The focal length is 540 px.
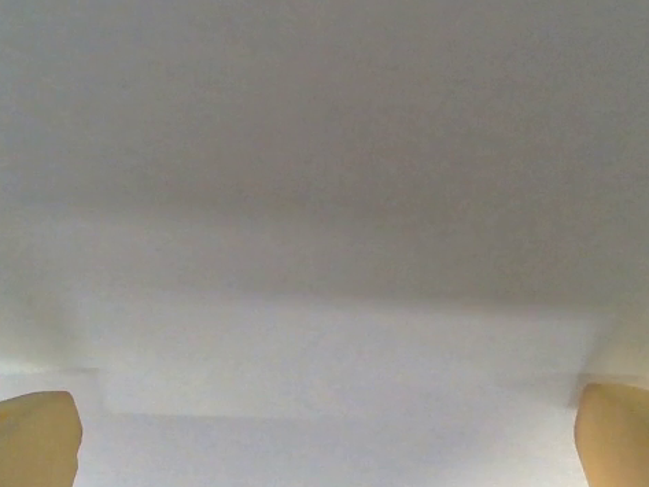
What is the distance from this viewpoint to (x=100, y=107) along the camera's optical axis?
76 mm

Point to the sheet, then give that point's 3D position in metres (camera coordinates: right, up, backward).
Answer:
(309,161), at (-0.002, 0.012, -0.078)

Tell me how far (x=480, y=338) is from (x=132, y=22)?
0.073 meters

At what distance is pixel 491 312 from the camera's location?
0.296ft

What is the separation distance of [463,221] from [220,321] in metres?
0.045

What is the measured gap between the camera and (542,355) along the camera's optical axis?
0.310 feet

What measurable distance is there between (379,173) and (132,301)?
0.049m

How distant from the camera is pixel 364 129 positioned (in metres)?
0.075

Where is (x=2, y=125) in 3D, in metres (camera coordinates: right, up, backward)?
(-0.048, 0.018, -0.078)

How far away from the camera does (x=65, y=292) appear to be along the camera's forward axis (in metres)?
0.095

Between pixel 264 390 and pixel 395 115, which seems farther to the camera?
pixel 264 390

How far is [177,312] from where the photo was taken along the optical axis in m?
0.095

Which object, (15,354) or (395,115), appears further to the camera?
(15,354)

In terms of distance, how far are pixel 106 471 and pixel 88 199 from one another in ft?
0.228

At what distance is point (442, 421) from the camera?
105mm

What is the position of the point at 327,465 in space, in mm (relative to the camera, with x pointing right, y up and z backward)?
(1, -46, -114)

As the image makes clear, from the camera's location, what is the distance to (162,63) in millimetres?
72
